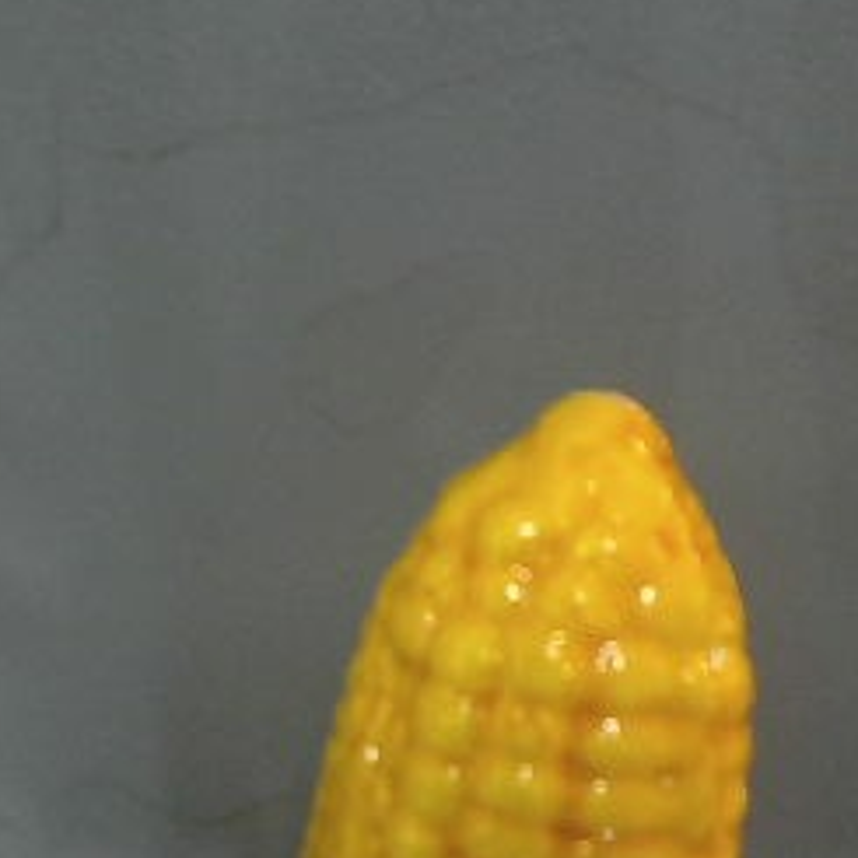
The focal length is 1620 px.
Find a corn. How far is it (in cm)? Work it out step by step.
Pixel: (523, 849)
Opposite edges: (342, 711), (744, 791)
Apparent span = √((744 − 342)² + (791 − 711)²) = 410 px
True span ≈ 3.4 cm
Distance from the camera = focal length × true span / apparent span = 1620 × 3.4 / 410 = 13.4 cm
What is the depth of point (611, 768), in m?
0.13
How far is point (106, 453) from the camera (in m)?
0.16
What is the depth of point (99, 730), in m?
0.16
